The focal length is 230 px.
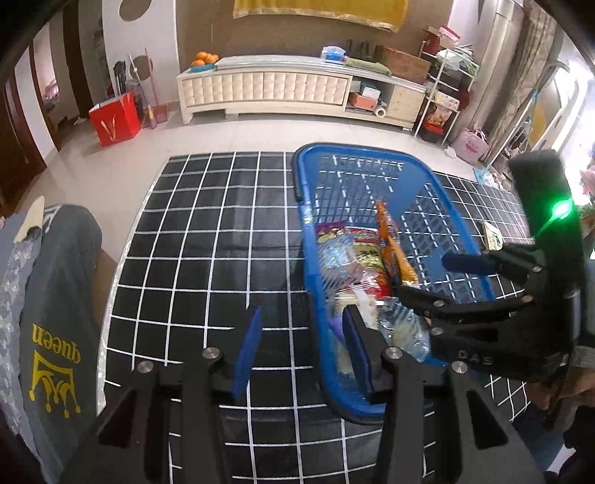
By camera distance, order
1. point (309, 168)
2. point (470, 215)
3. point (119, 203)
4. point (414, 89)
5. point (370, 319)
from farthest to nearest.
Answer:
point (414, 89)
point (119, 203)
point (470, 215)
point (309, 168)
point (370, 319)

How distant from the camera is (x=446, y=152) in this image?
4.578ft

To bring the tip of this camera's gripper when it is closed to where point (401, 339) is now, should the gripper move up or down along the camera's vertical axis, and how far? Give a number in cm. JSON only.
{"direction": "down", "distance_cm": 5.5}

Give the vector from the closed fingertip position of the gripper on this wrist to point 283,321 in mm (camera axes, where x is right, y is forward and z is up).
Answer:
(-19, 123, -48)

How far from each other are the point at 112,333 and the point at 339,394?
0.952 ft

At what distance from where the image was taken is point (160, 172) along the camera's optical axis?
373 mm

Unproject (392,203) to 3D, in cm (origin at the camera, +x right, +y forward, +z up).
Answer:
(12.9, 30.1, 6.5)

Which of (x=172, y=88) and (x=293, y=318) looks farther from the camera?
(x=172, y=88)

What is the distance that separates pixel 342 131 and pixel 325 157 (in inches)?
50.84

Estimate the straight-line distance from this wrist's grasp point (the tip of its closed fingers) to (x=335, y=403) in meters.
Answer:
0.06

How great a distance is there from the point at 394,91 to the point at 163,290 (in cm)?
169.1

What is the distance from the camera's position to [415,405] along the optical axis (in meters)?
0.05

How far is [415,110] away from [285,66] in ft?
3.23

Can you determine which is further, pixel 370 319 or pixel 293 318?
pixel 293 318

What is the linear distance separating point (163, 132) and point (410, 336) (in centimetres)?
172.9

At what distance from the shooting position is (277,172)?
0.39 meters

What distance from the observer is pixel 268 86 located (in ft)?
3.78

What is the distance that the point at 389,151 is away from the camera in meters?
0.25

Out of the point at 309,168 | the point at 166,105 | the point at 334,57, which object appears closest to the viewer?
the point at 309,168

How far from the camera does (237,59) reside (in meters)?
1.04

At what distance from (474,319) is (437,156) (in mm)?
1705

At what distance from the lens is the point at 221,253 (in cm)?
29.4

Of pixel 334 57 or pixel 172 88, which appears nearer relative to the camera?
pixel 334 57

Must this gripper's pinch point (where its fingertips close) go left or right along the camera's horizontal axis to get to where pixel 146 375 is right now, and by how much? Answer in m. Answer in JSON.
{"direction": "left", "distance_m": 0.054}

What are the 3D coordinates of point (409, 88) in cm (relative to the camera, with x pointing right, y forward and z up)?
(75.3, 114.9, 111.5)

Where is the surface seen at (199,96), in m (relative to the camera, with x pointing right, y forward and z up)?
(-0.659, 1.129, 0.993)

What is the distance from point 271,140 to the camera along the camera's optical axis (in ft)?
3.93
